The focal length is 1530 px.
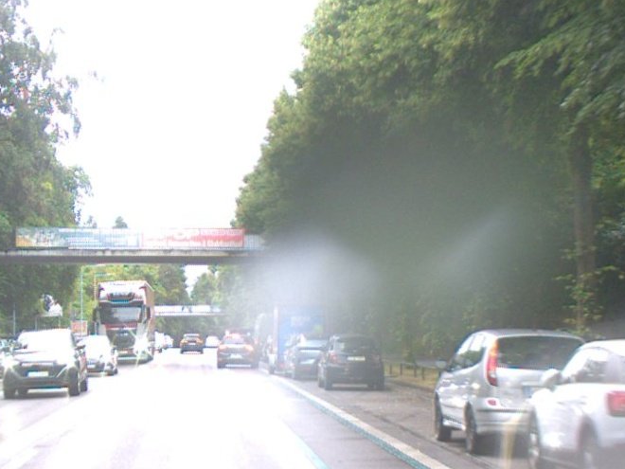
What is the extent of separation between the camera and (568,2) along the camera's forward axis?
76.7 ft

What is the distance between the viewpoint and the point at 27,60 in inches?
2706

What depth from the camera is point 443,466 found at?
18.2 m

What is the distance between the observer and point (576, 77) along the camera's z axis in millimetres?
23971

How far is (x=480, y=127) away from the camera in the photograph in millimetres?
31388

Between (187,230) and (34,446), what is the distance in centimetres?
5363

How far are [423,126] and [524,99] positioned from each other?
27.4 feet

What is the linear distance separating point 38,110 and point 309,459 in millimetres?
52712

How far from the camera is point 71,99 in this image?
7254 cm

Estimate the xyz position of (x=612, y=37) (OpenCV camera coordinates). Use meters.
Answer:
(4.31, -2.70, 22.52)

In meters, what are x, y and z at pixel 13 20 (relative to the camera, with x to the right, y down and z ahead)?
(-12.94, -8.82, 66.31)

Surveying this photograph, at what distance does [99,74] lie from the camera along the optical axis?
238 ft

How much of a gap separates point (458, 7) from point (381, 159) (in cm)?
2144

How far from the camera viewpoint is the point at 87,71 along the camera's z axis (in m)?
72.6

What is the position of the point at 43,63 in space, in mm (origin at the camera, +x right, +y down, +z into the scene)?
(-12512, -7570, 70901)

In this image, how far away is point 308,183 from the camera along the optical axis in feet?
175

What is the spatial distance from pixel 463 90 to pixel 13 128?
44.4 metres
